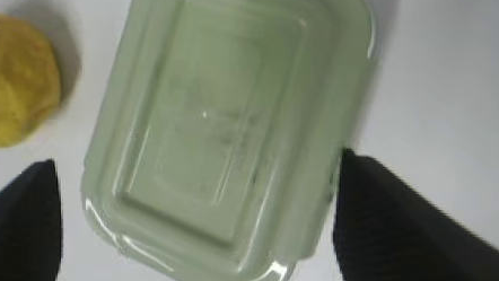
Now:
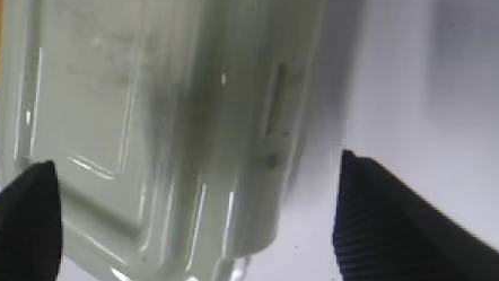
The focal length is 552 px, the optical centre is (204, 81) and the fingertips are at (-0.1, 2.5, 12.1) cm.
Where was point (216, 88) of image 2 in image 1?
[303, 151]
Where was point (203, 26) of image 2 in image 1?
[299, 112]
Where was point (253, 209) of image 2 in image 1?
[314, 229]
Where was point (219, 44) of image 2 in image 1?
[308, 124]
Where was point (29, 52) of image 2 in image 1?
[142, 117]
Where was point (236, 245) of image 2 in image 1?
[303, 251]
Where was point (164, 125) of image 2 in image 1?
[261, 173]
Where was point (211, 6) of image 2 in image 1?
[306, 101]
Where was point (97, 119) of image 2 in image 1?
[199, 166]
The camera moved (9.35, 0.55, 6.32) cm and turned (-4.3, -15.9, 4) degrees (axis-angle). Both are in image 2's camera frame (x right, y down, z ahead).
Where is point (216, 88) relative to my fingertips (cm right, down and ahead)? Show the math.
In image 1: (303, 151)
Lens distortion: small
With the camera's turn undone = (303, 151) rotated by (4.3, 15.9, -4) degrees = (476, 100)
Disparity in x = 476 - 216 = 260 px
Pixels from centre = 476 - 204 = 272 px
Depth = (focal length * move right - pixels from centre * move ahead) / disparity = (552 * 9.35 - 272 * 6.32) / 260 = (5161.2 - 1719.04) / 260 = 3442.16 / 260 = 13.2 cm
Right of the camera = (x - centre x) * depth / focal length = (216 - 204) * 13.2 / 552 = 0.3 cm
Down from the camera = (y - centre y) * depth / focal length = (88 - 81) * 13.2 / 552 = 0.2 cm
Offset = (right, down, depth) - fingertips = (0.3, 0.2, 13.2) - (-0.1, 2.5, 12.1) = (0.4, -2.3, 1.1) cm
Would closing now pinch that exact spot? no
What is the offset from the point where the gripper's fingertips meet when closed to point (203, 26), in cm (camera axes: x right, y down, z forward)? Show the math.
In image 1: (299, 112)
Lens distortion: small
With the camera's turn undone = (299, 112) rotated by (4.3, 15.9, -4) degrees = (470, 58)
Disparity in x = 470 - 203 = 267 px
Pixels from centre = 470 - 204 = 266 px
Depth = (focal length * move right - pixels from centre * move ahead) / disparity = (552 * 9.35 - 266 * 6.32) / 267 = (5161.2 - 1681.12) / 267 = 3480.08 / 267 = 13.0 cm
Right of the camera = (x - centre x) * depth / focal length = (203 - 204) * 13.0 / 552 = 0.0 cm
Down from the camera = (y - centre y) * depth / focal length = (26 - 81) * 13.0 / 552 = -1.3 cm
Offset = (right, down, depth) - fingertips = (0.0, -1.3, 13.0) - (-0.1, 2.5, 12.1) = (0.1, -3.8, 0.9) cm
Would closing now pinch that exact spot? no
